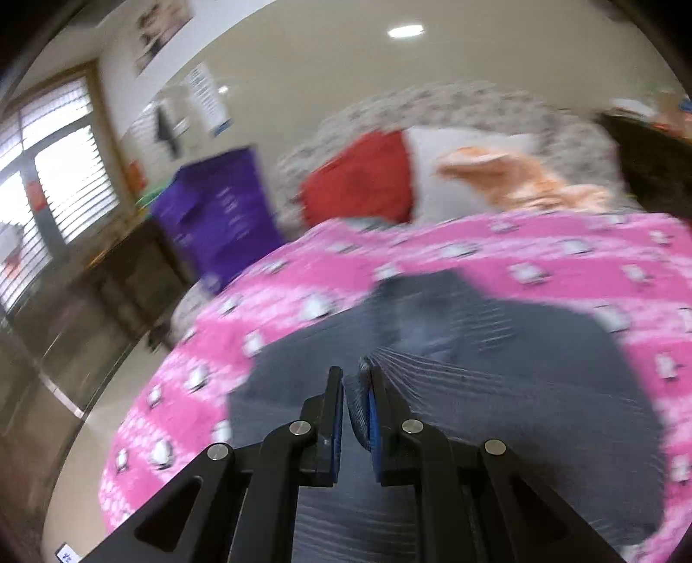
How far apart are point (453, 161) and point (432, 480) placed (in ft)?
2.241

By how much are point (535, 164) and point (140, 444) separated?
97.0 cm

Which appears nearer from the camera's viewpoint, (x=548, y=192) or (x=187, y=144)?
(x=548, y=192)

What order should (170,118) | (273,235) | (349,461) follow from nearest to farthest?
(349,461) < (273,235) < (170,118)

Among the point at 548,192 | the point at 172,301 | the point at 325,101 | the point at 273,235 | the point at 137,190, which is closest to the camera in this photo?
the point at 548,192

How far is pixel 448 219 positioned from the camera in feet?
2.150

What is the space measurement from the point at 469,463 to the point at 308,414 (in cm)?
5.6

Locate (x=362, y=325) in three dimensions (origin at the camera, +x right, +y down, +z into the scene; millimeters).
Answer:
(15, 22, 286)

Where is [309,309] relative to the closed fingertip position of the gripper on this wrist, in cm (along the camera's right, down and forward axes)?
(-5.3, -3.0, 22.1)

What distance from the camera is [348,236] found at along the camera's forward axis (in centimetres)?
49.5

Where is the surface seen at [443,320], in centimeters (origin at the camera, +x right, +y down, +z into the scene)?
(9.8, 1.6, 26.3)

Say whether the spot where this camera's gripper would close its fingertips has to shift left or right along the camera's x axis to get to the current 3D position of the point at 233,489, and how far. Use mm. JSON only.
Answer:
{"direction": "left", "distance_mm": 33}

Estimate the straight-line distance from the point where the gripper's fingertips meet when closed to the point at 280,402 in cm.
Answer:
17.5

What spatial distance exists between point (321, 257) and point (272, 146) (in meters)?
1.030

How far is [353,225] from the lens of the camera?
0.560 metres

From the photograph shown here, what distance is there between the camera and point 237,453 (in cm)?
6.8

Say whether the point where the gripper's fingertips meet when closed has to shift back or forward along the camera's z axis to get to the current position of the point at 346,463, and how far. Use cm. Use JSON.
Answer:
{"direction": "forward", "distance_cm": 4.7}

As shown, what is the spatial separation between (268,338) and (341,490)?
239mm

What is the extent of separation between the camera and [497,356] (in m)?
0.225

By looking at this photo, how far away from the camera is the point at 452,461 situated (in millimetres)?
59

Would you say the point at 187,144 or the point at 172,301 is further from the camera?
the point at 172,301

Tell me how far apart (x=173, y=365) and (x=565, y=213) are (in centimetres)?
77.0

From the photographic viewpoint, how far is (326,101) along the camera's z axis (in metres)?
0.842

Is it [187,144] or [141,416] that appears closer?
[141,416]

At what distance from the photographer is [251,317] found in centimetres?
38.8

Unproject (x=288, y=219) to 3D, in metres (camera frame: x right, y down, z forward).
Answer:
(-0.232, -0.331, 0.979)

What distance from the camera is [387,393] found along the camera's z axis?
0.093 metres
